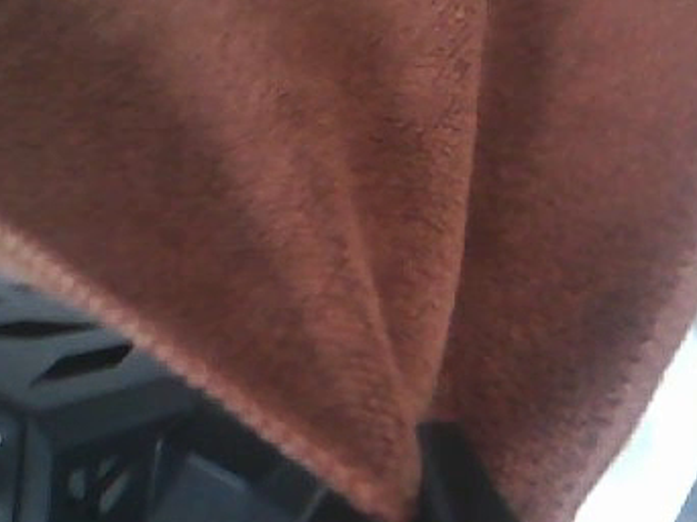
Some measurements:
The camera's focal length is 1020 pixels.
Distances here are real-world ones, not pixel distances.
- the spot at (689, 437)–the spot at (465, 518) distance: 43.1 cm
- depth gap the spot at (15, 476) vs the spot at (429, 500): 26.0 cm
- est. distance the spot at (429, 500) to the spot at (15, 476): 29.1 cm
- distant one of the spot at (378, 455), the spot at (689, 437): the spot at (689, 437)
